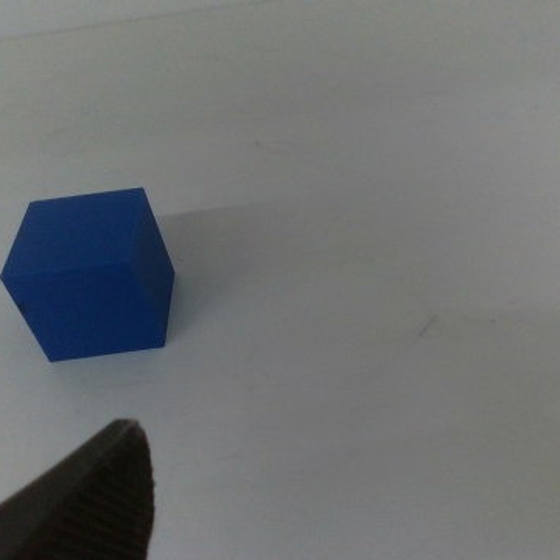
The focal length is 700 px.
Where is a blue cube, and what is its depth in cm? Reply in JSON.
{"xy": [91, 276], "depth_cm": 27.7}
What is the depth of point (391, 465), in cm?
25.5
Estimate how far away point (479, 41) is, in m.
0.507
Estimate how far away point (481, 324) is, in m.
0.302
